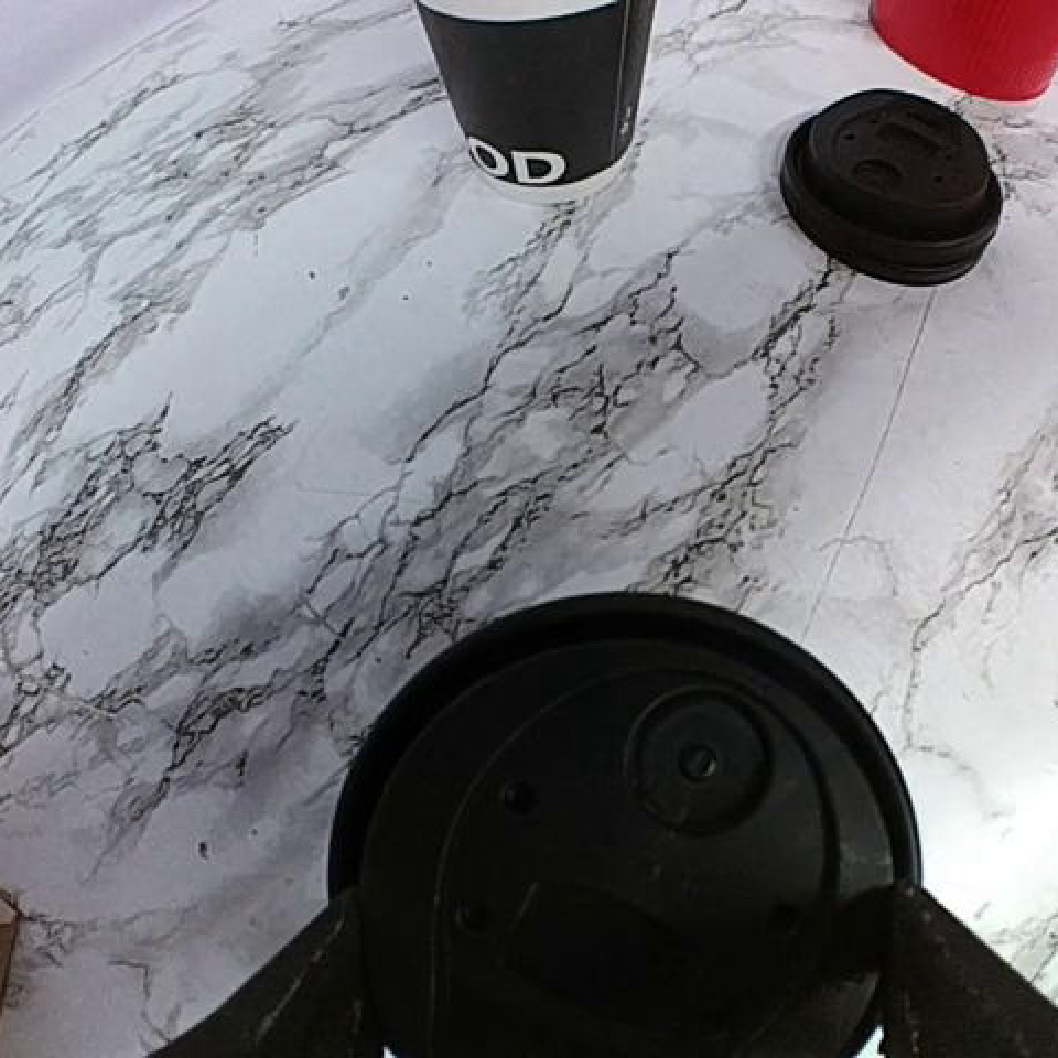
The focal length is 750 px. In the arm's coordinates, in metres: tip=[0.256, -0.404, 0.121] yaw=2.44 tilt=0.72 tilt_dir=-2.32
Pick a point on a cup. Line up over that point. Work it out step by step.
Cup: pixel (545, 76)
Where the gripper would land: (630, 931)
Gap right in the image ≈ -0.021 m
Gap up in the image ≈ 0.218 m
Image right, in the arm's axes = (cos(yaw), sin(yaw)) = (cos(2.44), sin(2.44)) = (-0.764, 0.645)
Image up, in the arm's axes = (-sin(yaw), cos(yaw)) = (-0.645, -0.764)
Move = gap right · image right + gap up · image up = -0.021 · (-0.764, 0.645) + 0.218 · (-0.645, -0.764) = (-0.125, -0.180) m
Target = tip + move = (0.256, -0.404) + (-0.125, -0.180) = (0.131, -0.584) m
Distance to move = √((-0.125)² + (-0.180)²) = 0.219 m
Lined up before moving (within 0.02 m)? 0.219 ≥ 0.02, so no
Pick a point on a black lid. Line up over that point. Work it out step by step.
Black lid: pixel (891, 188)
Where the gripper would land: (630, 931)
Gap right in the image ≈ 0.102 m
Gap up in the image ≈ 0.216 m
Image right, in the arm's axes = (cos(yaw), sin(yaw)) = (cos(2.44), sin(2.44)) = (-0.764, 0.645)
Image up, in the arm's axes = (-sin(yaw), cos(yaw)) = (-0.645, -0.764)
Move = gap right · image right + gap up · image up = 0.102 · (-0.764, 0.645) + 0.216 · (-0.645, -0.764) = (-0.217, -0.099) m
Target = tip + move = (0.256, -0.404) + (-0.217, -0.099) = (0.039, -0.503) m
Distance to move = √((-0.217)² + (-0.099)²) = 0.239 m
Lined up before moving (within 0.02 m)? 0.239 ≥ 0.02, so no
